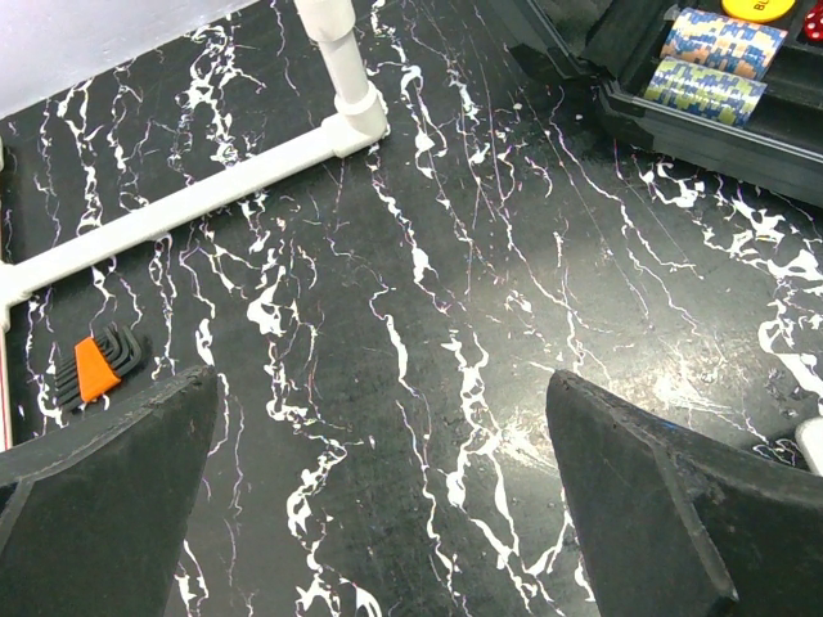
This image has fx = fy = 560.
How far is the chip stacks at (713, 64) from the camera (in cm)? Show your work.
Actual size ≈ 7.0 cm
Opposite edges: (664, 45), (764, 84)
Apparent size = √((764 − 664)² + (84 − 45)²) = 107 px
Depth = focal length × actual size ÷ apparent size = 560 × 7.0 ÷ 107 = 36.6 cm
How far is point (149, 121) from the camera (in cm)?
53.9
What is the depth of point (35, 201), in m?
0.536
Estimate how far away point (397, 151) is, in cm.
45.7
